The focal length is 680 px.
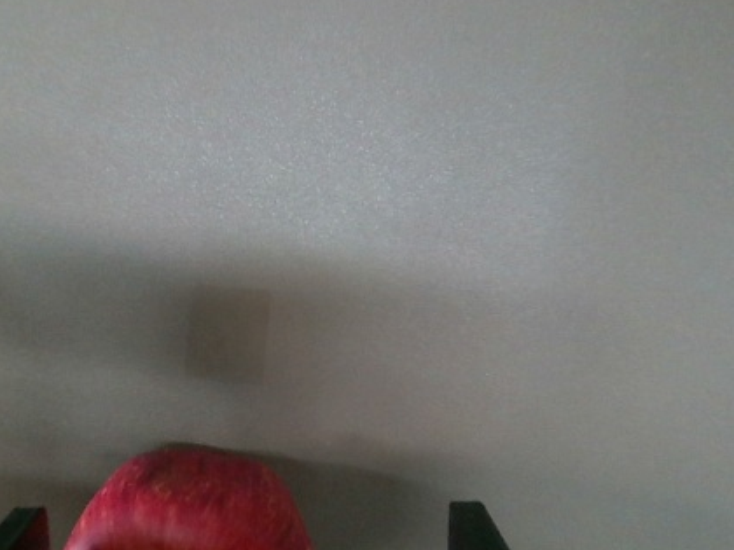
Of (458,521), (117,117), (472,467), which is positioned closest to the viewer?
(458,521)

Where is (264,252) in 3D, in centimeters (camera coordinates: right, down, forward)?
(-3.1, -0.7, 20.3)

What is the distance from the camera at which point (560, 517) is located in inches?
8.78

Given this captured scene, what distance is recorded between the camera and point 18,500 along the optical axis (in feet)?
0.66

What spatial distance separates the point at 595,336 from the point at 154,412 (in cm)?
13.8

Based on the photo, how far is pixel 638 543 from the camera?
0.23 metres

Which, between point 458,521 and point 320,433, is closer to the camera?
point 458,521

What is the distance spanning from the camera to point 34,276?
0.20m

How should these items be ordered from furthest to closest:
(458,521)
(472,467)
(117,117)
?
(472,467) → (117,117) → (458,521)

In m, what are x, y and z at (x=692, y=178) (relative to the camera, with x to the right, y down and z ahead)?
(0.099, -0.030, 0.218)

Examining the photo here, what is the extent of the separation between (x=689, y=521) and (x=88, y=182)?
0.712 ft

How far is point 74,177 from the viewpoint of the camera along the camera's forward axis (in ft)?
0.64

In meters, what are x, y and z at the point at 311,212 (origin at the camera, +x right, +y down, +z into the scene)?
(-0.017, -0.019, 0.204)

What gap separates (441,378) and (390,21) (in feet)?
0.36

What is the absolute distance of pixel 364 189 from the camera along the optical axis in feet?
0.67

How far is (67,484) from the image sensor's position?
0.20m

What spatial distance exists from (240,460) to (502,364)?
0.09m

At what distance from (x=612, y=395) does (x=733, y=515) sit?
0.06 m

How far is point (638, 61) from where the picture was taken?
0.21 m

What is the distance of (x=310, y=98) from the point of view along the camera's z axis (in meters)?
0.20

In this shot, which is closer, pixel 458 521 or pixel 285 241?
pixel 458 521

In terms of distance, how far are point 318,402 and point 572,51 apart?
0.430 ft

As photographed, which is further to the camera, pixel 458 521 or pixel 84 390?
pixel 84 390
